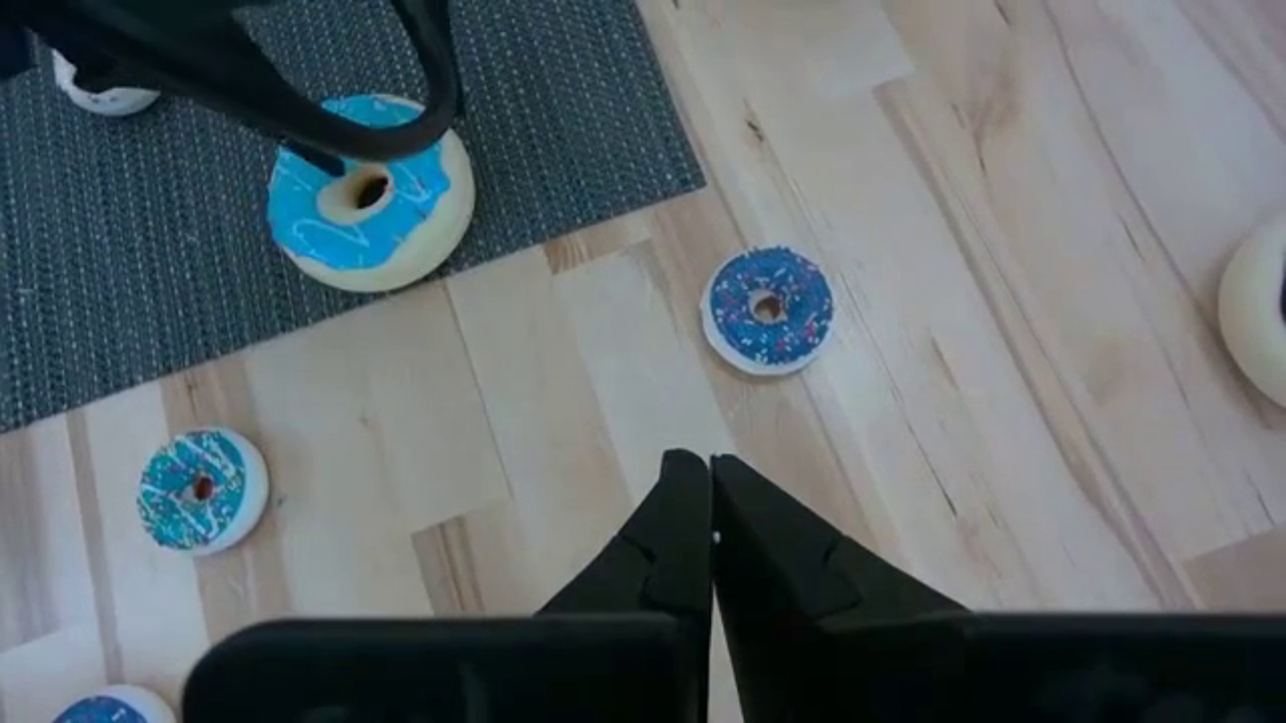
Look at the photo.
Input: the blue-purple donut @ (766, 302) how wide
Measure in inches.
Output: 2 in
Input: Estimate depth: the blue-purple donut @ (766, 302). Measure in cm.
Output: 25 cm
